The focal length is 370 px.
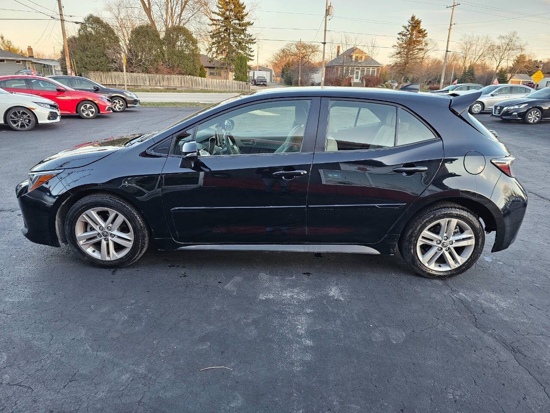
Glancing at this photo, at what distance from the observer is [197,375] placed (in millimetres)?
2279

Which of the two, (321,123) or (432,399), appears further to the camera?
(321,123)

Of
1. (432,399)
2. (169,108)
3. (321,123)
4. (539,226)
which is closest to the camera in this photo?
(432,399)

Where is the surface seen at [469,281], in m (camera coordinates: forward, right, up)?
(3.49, 1.83, -0.71)

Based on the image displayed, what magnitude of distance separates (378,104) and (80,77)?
17544 millimetres

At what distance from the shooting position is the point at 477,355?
8.23 ft

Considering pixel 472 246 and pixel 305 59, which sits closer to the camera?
pixel 472 246

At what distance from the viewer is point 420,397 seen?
84.8 inches

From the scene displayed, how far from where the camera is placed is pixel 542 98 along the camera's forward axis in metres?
16.1

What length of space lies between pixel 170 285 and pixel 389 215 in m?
2.06

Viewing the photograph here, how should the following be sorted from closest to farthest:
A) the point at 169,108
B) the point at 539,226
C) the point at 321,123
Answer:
the point at 321,123
the point at 539,226
the point at 169,108

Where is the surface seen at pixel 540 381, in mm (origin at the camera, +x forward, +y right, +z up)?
(2285, 1639, -1077)

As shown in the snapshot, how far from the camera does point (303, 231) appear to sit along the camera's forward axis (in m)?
3.40

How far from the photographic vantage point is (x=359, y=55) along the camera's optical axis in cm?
5691

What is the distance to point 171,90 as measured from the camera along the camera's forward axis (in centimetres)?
3994

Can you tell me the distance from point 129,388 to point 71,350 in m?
0.58

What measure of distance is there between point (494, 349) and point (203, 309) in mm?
2129

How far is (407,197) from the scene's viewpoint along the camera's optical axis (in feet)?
10.7

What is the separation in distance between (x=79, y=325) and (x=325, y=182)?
222cm

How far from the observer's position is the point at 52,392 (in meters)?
2.13

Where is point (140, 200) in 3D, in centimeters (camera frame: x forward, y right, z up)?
(335, -121, 6)

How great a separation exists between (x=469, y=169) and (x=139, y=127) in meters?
11.6

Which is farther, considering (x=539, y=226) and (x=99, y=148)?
(x=539, y=226)
